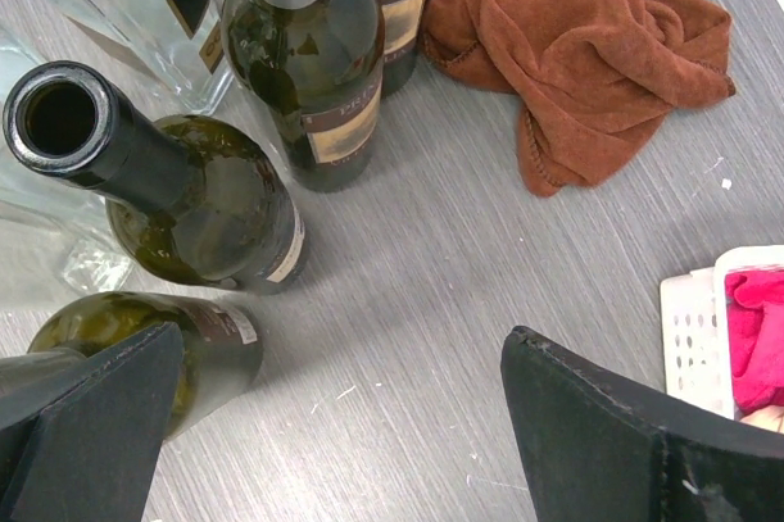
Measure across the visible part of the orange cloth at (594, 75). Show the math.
Real span ≈ 18.8 cm
Edges: (452, 75), (726, 75)
Span in pixels = 726 - 452 = 274 px
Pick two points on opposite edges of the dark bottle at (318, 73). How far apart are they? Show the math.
Real span ≈ 6.7 cm
Edges: (235, 73), (381, 73)
Span in pixels = 381 - 235 = 146 px
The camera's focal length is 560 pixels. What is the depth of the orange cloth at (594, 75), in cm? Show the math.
Distance = focal length · real span / span in pixels = 560 · 18.8 / 274 = 38.4 cm
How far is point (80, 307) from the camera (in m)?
0.230
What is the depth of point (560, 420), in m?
0.109
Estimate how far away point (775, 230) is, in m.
0.415
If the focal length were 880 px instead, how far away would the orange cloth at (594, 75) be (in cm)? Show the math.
Distance = focal length · real span / span in pixels = 880 · 18.8 / 274 = 60.4 cm
